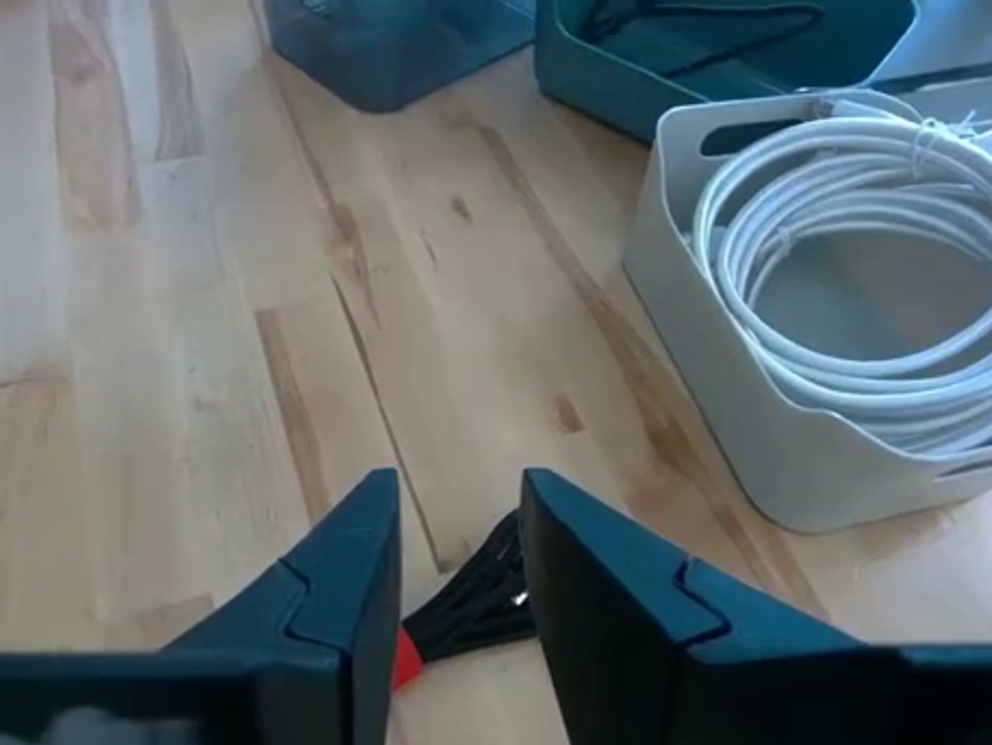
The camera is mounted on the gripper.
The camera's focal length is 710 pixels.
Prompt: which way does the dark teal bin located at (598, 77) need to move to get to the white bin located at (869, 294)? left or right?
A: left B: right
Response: B

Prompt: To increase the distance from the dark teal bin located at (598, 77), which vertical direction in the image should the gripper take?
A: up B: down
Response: B

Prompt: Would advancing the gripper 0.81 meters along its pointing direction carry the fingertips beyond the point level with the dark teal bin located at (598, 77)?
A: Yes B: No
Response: A

